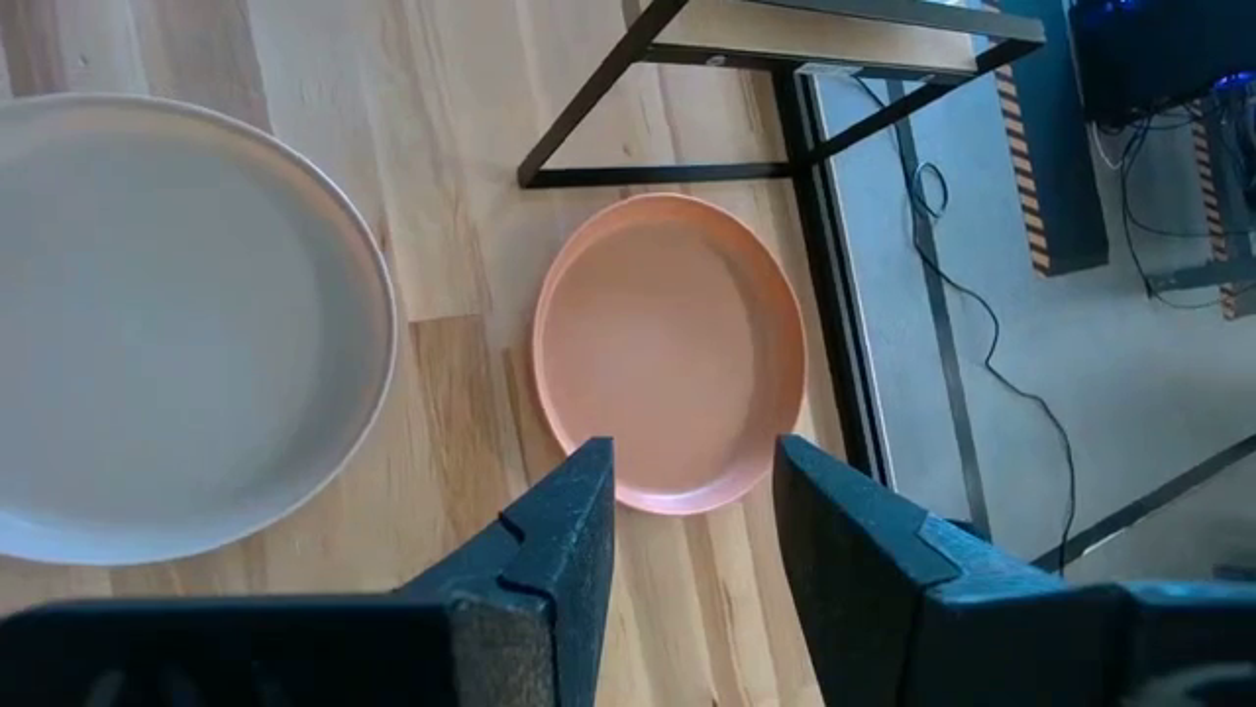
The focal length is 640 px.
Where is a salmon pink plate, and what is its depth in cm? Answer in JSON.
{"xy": [670, 352], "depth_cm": 39.1}
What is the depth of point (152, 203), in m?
0.268
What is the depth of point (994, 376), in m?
1.977
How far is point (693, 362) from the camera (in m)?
0.398
